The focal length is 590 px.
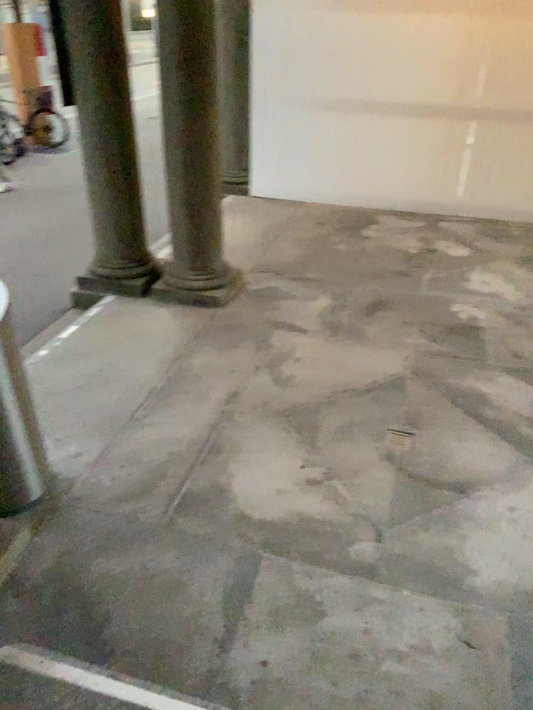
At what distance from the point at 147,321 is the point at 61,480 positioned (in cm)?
169

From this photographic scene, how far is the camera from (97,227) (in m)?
4.68

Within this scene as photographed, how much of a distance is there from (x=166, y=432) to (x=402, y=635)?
1613mm

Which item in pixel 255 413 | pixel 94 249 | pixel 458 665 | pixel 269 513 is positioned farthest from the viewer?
pixel 94 249

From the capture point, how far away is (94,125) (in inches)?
172

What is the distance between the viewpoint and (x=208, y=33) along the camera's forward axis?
12.7ft

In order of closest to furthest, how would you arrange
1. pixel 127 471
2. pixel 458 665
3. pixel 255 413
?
1. pixel 458 665
2. pixel 127 471
3. pixel 255 413

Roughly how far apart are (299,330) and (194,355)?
0.82 m

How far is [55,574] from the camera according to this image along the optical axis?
2.45 metres

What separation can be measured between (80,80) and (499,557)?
13.1ft

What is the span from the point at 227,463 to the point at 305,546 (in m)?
0.66

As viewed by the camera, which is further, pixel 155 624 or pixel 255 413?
pixel 255 413

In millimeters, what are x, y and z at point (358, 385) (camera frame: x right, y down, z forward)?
(584, 241, 3703)

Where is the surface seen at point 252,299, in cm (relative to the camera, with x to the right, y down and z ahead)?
(-10, -38, 471)

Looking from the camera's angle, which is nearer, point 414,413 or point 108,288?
point 414,413

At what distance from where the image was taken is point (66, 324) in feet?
14.5

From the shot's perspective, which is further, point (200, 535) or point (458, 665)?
point (200, 535)

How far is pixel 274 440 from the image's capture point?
127 inches

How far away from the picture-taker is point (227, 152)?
14.1ft

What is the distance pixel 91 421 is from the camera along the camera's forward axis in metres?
3.34

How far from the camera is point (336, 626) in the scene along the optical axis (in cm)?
227

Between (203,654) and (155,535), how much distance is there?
0.62 m

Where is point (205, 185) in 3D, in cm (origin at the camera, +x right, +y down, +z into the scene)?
(-44, -119, 433)
